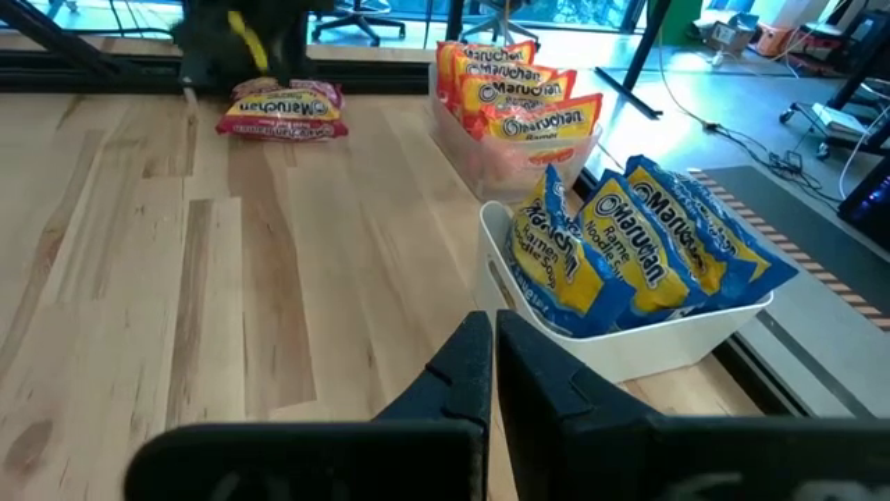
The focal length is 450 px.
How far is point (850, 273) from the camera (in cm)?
195.9
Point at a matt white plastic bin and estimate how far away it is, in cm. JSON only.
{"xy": [632, 354], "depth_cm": 30.3}
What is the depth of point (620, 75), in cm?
329.9
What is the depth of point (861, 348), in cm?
162.5
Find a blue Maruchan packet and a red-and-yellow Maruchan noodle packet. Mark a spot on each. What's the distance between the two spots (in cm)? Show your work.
Blue Maruchan packet: at (576, 294), depth ≈ 27.2 cm
Red-and-yellow Maruchan noodle packet: at (563, 120), depth ≈ 45.5 cm
Offset across the image ≈ 16.2 cm
Depth offset = 45.5 - 27.2 = 18.3 cm
Straight-line distance = √(offset across the image² + depth offset²) = √(16.2² + 18.3²) = 24.4 cm
